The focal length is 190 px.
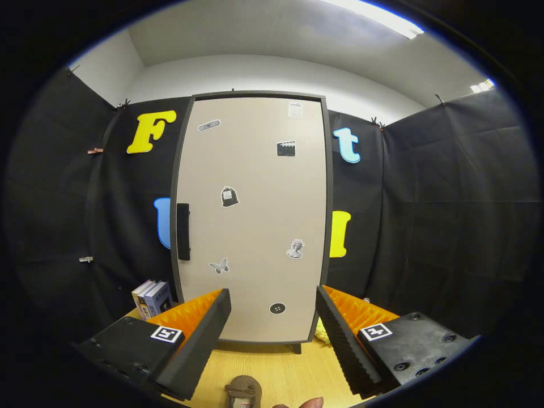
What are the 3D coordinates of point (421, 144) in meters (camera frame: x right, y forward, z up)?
(0.904, 0.795, 0.431)

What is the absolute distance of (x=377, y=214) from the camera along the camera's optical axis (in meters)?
1.12

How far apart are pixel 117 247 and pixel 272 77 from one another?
5.612 feet

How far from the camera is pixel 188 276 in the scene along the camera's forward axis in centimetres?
39.5

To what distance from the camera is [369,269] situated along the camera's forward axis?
108.6 cm

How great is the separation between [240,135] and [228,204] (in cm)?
19.9

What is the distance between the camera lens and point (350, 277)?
105.7cm

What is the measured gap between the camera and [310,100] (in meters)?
0.45

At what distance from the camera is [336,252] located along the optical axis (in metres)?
1.04

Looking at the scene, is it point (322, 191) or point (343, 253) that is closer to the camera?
point (322, 191)

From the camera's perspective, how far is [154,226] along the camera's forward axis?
81.5cm

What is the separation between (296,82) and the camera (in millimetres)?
1174

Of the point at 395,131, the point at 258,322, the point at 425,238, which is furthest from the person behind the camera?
the point at 395,131

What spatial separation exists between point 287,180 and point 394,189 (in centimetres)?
98.6

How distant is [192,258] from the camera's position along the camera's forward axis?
0.40 metres

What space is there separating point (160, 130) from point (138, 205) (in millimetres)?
501

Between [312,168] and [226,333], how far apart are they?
563 mm

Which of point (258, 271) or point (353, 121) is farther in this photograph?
point (353, 121)

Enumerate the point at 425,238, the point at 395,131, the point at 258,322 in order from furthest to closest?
the point at 395,131
the point at 425,238
the point at 258,322

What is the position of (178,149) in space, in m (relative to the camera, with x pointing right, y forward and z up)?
(-0.242, 0.419, 0.162)

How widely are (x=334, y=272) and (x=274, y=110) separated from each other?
105.4cm

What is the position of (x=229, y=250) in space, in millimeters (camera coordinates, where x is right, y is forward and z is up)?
(-98, 408, -123)

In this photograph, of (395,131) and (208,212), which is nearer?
(208,212)
